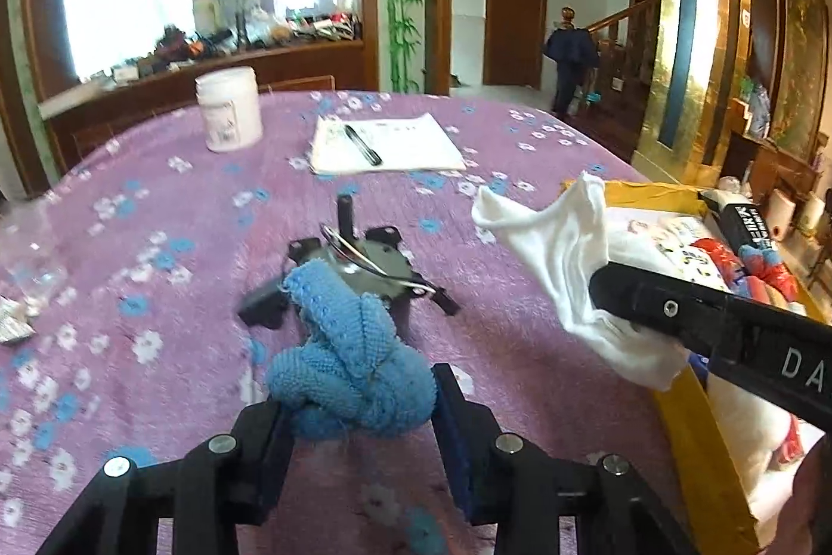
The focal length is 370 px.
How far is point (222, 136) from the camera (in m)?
0.449
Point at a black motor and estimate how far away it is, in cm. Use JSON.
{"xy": [367, 264], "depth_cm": 17.3}
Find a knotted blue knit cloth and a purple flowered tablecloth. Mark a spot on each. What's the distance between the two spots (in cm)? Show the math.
Knotted blue knit cloth: pixel (349, 371), depth ≈ 9.7 cm
Purple flowered tablecloth: pixel (158, 258), depth ≈ 27.7 cm
Gap across the image ≈ 17.7 cm
Depth gap = 27.7 − 9.7 = 18.0 cm
Total distance = √(gap across the image² + depth gap²) = √(17.7² + 18.0²) = 25.2 cm
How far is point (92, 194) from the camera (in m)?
0.394
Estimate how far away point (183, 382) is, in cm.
18.7
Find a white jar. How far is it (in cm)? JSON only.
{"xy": [228, 110], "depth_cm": 42.6}
